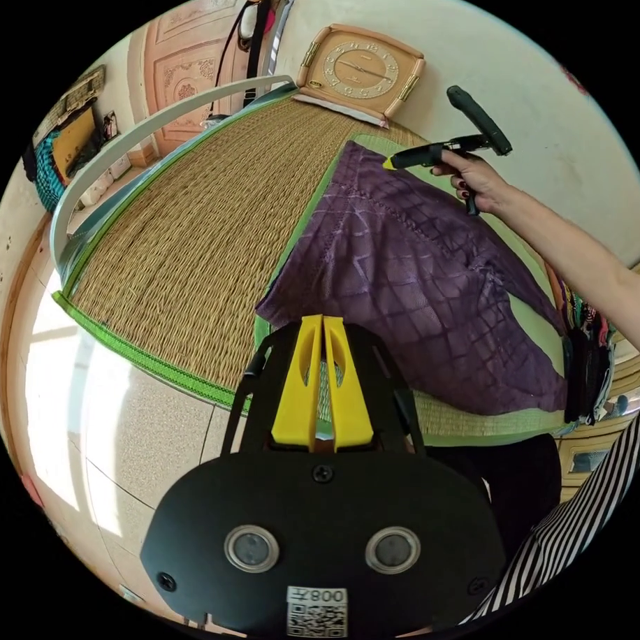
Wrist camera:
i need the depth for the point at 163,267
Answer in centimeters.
Somewhere near 18.1 centimeters.
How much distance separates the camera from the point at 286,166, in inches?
Depth: 11.3 inches.
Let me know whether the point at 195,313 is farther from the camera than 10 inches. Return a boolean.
false
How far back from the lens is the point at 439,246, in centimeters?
Looks like 28.9 centimeters.
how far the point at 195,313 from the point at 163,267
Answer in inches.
Straight line: 3.0 inches.
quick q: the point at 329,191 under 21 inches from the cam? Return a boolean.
true
